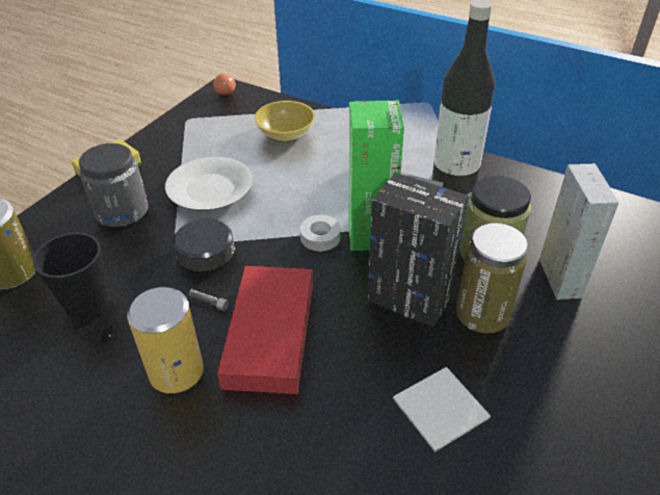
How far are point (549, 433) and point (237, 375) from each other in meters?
0.36

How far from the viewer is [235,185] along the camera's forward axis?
1037 millimetres

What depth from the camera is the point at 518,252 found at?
0.73 m

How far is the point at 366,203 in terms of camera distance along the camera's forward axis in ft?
2.84

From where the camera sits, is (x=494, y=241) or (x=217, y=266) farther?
(x=217, y=266)

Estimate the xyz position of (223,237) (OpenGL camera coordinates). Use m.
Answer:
(-0.152, 0.014, -0.899)

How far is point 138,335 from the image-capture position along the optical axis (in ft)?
2.23

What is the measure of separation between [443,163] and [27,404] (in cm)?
67.2

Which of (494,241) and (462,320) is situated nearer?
(494,241)

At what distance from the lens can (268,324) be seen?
2.569ft

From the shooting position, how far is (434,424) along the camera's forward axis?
0.71 m

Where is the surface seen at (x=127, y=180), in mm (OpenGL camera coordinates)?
(-299, 99, -925)

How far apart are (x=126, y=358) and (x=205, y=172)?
38.4 centimetres

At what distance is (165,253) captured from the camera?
3.050 ft

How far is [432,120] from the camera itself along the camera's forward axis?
118.7cm

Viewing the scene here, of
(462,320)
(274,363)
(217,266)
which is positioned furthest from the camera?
(217,266)

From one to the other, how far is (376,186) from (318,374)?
0.26 m
